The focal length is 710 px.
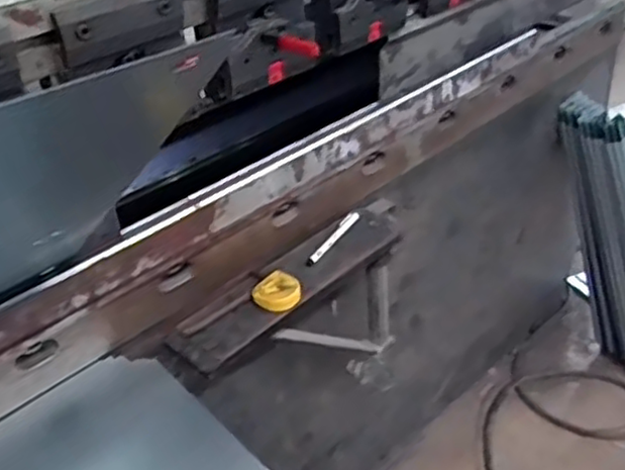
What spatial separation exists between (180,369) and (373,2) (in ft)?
1.975

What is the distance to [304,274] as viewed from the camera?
1.023 m

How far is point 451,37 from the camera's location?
128.9 cm

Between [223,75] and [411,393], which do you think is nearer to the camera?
[223,75]

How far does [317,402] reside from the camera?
1305 millimetres

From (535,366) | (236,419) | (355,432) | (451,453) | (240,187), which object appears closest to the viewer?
(240,187)

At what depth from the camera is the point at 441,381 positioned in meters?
1.628

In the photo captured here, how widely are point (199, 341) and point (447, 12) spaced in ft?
2.359

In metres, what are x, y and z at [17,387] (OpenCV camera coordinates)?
(-0.350, 0.181, 0.834)

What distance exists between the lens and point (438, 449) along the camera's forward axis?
1553 mm

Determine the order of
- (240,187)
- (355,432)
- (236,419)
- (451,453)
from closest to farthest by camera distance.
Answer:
(240,187) < (236,419) < (355,432) < (451,453)

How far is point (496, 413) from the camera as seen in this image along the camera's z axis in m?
1.758

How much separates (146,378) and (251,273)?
255mm

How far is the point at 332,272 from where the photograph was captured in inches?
40.66

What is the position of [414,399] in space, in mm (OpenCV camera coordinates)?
(221, 357, 1544)

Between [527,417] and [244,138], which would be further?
[527,417]

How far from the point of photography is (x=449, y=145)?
52.07 inches

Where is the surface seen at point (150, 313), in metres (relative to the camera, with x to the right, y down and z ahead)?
(-0.214, 0.104, 0.933)

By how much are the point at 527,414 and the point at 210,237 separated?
1098 millimetres

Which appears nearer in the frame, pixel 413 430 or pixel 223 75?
pixel 223 75

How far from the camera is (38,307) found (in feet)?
2.601

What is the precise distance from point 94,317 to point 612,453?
4.230ft

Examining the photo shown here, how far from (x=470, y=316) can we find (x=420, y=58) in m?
0.719
